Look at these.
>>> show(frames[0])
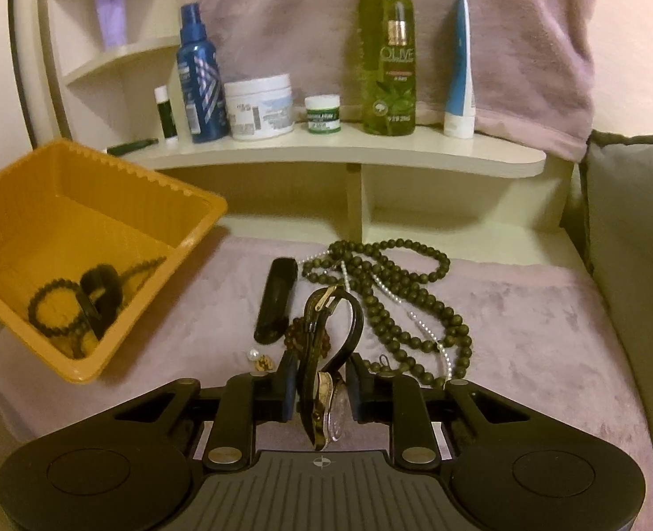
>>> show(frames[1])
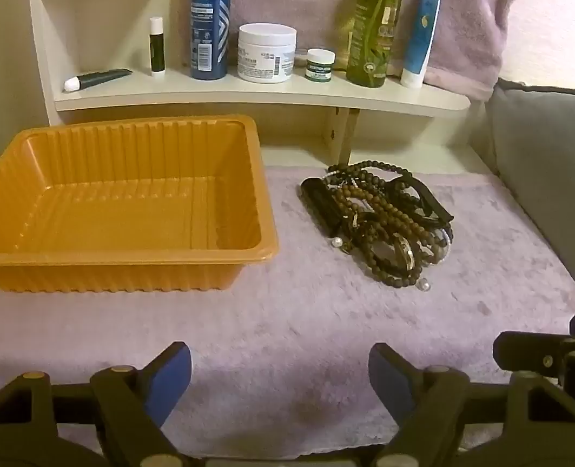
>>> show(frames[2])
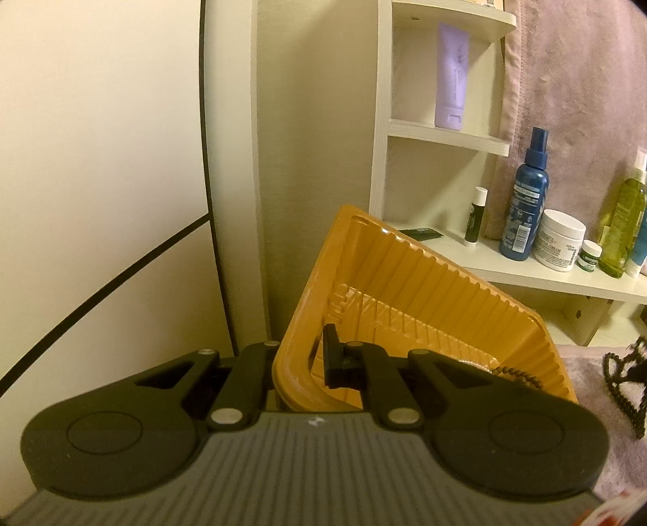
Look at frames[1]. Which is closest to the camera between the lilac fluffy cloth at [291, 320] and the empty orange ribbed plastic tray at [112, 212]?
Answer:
The lilac fluffy cloth
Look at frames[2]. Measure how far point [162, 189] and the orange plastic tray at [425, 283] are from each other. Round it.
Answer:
28 cm
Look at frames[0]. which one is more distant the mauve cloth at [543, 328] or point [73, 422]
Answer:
The mauve cloth at [543, 328]
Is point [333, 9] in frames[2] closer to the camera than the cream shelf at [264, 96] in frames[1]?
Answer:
Yes
